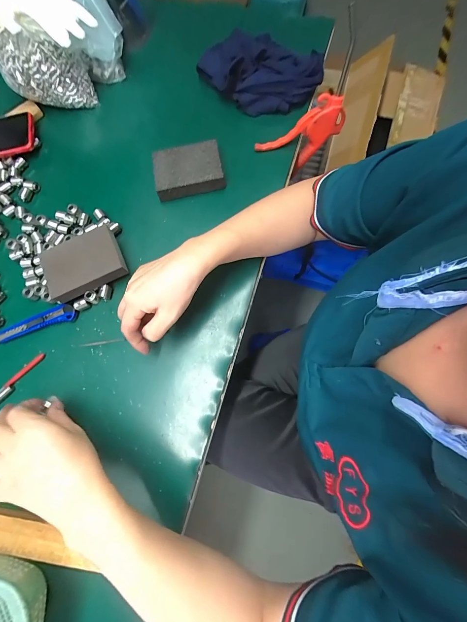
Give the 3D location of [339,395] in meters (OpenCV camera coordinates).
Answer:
(0.095, 0.075, 0.268)

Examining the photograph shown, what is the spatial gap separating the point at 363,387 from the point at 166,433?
9.11 inches

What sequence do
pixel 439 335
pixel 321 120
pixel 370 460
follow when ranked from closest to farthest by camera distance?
pixel 439 335
pixel 370 460
pixel 321 120

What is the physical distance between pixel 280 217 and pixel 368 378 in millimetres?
209

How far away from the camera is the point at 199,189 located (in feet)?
1.354

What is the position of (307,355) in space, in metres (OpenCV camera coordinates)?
(0.079, 0.047, 0.315)

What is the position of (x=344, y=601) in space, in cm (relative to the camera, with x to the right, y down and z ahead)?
(7.8, 20.6, 21.8)

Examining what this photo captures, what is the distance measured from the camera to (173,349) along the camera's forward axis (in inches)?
14.66

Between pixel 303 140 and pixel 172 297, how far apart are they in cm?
31.2

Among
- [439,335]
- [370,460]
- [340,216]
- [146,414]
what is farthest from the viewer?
[146,414]

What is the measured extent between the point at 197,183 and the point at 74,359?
296 millimetres

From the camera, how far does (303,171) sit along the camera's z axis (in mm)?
516

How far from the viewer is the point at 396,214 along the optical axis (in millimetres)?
248

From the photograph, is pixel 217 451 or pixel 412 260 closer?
pixel 412 260

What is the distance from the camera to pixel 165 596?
238mm

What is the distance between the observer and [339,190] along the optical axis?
314 mm

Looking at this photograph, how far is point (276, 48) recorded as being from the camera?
0.447m

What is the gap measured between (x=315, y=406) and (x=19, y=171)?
21.82 inches

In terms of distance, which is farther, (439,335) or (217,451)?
(217,451)

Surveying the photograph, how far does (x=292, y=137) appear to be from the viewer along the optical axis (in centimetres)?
41.9

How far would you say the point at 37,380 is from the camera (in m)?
0.370

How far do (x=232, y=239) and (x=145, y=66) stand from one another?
416 millimetres

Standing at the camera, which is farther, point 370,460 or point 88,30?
point 88,30
